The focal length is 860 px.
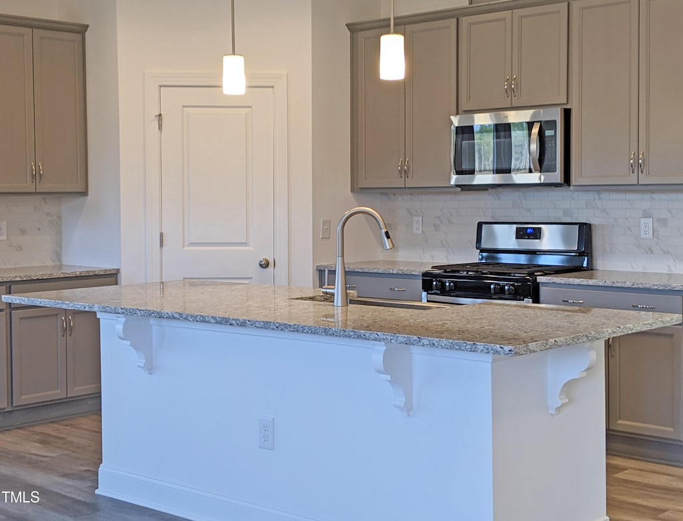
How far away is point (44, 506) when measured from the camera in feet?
11.8

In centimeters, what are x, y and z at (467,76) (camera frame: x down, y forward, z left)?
(-108, 505, -73)

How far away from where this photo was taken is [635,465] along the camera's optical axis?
165 inches

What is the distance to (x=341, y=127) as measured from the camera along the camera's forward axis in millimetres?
5480

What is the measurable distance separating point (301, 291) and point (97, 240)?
2.26 meters

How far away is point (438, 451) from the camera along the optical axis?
2727 millimetres

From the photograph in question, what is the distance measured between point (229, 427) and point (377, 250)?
263 cm

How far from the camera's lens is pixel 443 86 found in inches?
203

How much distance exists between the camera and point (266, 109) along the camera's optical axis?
17.3 ft

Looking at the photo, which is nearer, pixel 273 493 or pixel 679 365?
pixel 273 493

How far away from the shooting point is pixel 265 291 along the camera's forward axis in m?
3.73

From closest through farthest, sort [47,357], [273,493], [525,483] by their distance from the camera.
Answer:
[525,483] < [273,493] < [47,357]

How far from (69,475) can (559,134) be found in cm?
304

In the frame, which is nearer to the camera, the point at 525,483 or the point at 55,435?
the point at 525,483

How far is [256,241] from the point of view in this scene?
5.31m

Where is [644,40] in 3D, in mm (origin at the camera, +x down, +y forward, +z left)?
(-1123, 4410, -1547)

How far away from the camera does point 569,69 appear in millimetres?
4668

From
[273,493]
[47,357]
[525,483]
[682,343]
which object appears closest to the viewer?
[525,483]

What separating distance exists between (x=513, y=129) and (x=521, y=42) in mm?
488

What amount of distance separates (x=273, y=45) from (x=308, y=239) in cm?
120

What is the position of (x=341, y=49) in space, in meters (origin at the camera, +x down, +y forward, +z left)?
(-1.33, 5.45, 0.00)

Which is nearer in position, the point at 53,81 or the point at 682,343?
the point at 682,343

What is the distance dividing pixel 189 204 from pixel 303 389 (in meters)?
2.49
